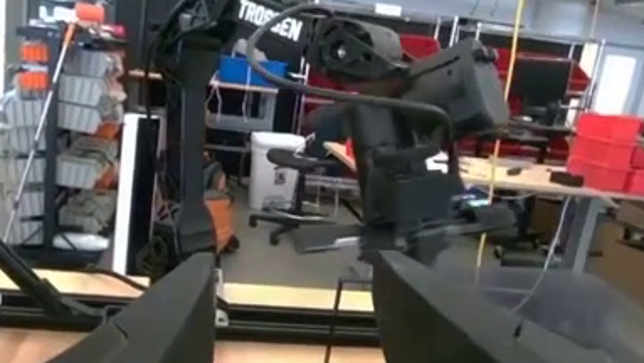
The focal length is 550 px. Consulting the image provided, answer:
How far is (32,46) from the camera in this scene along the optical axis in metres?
2.131

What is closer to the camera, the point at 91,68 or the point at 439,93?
the point at 439,93

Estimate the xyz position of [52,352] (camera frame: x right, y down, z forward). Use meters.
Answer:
(-0.309, 0.197, 0.583)

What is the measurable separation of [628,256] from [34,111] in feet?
10.673

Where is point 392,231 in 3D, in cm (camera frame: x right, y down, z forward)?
(5.6, 4.1, 46.4)

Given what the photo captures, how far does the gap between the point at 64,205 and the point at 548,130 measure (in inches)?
109.11

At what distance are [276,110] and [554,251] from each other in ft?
6.034

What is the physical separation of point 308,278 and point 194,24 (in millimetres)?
2305

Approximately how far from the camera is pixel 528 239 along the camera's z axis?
3589 millimetres

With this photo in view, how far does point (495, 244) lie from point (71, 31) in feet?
8.896

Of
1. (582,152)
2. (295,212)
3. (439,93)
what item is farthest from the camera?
(295,212)

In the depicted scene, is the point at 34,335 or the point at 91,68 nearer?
the point at 34,335

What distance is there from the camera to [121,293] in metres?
0.708

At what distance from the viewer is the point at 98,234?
100.00 inches

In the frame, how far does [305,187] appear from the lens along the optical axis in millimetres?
3565

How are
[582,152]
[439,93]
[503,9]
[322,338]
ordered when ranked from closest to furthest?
[439,93] → [322,338] → [582,152] → [503,9]

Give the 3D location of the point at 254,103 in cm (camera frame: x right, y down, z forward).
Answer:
(-46.1, -52.3, 360.5)

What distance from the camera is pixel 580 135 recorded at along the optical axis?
2.739m

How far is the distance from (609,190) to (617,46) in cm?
292.6

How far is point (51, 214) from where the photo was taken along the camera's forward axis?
2.296 meters

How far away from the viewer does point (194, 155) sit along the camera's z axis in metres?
0.671

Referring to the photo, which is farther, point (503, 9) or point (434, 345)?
point (503, 9)

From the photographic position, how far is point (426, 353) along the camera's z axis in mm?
85
